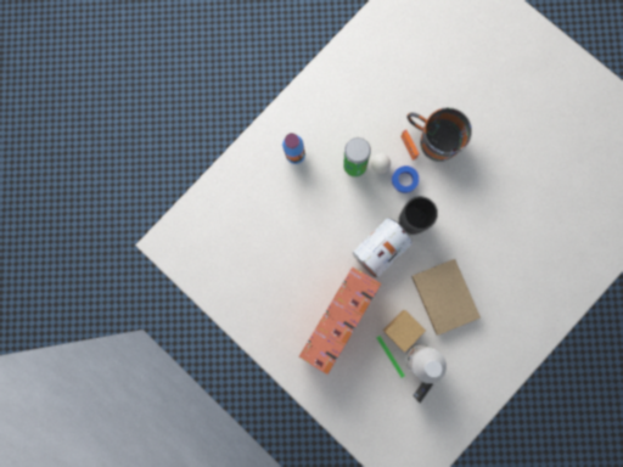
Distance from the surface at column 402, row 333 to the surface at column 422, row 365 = 9.0 cm
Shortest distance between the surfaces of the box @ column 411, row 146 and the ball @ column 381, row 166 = 4.7 cm
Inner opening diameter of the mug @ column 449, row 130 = 9.3 cm
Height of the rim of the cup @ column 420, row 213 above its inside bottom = 9.8 cm
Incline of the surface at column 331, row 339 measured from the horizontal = 0 deg
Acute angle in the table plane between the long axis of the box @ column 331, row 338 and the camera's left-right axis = 59 deg
